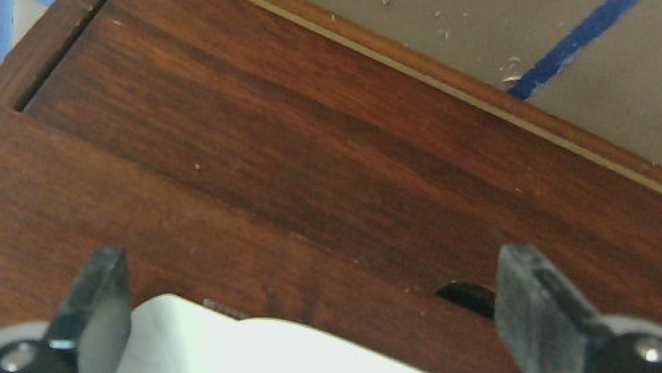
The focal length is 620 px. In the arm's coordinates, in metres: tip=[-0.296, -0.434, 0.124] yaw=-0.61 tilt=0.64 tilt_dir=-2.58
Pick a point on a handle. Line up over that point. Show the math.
Handle: at (232, 369)
Spot straight below the gripper: (312, 251)
Offset right in the picture ≈ -0.010 m
Offset up in the picture ≈ -0.002 m
Picture right, in the arm's axes = (cos(yaw), sin(yaw)) = (cos(-0.61), sin(-0.61)) = (0.820, -0.573)
Picture up, in the arm's axes = (-sin(yaw), cos(yaw)) = (0.573, 0.820)
Move = offset right × picture right + offset up × picture up = -0.010 × (0.820, -0.573) + (-0.002) × (0.573, 0.820) = (-0.009, 0.004) m
New position = tip + move = (-0.296, -0.434) + (-0.009, 0.004) = (-0.305, -0.430) m
Length of the move = √((-0.009)² + 0.004²) = 0.010 m
Lined up already (within 0.02 m)? 0.010 < 0.02, so yes
